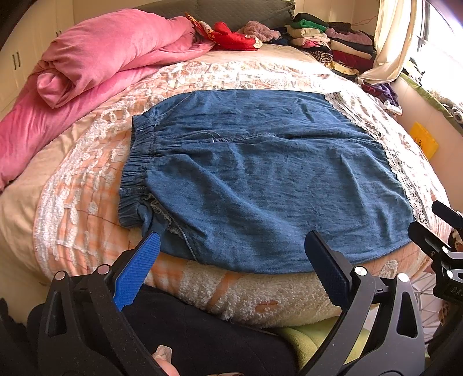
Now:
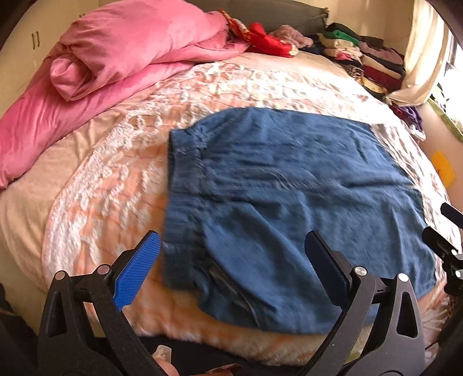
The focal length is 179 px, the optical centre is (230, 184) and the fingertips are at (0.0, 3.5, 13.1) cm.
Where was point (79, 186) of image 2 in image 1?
[64, 170]
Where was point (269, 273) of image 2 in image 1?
[198, 202]
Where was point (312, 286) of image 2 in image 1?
[243, 216]
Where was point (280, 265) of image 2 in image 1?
[208, 196]
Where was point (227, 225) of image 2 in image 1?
[166, 170]
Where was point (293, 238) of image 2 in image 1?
[225, 178]
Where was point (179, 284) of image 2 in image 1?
[129, 219]
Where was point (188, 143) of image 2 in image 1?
[145, 123]
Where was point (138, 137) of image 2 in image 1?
[110, 128]
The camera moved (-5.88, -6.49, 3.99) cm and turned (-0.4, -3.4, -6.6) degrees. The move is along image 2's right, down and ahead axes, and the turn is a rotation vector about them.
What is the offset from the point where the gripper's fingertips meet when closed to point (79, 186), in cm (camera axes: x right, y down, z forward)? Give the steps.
Same point in image 1: (64, 170)
Lens distortion: too large to triangulate
Estimated depth ≈ 19.7 cm
Right of the camera ≈ -22.8 cm
Down from the camera ≈ 0.3 cm
From the fingertips = (right, down, depth) - fingertips = (-22.8, 0.3, 19.7) - (0.0, 3.5, 13.1) = (-22.8, -3.2, 6.6) cm
Between the fingers? no
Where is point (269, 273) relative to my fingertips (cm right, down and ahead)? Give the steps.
Same point in image 1: (198, 202)
Lens distortion: too large to triangulate
Estimated depth ≈ 14.3 cm
Right of the camera ≈ 3.4 cm
Down from the camera ≈ 7.9 cm
From the fingertips = (right, down, depth) - fingertips = (3.4, 7.9, 14.3) - (0.0, 3.5, 13.1) = (3.4, 4.4, 1.2) cm
Between the fingers? no
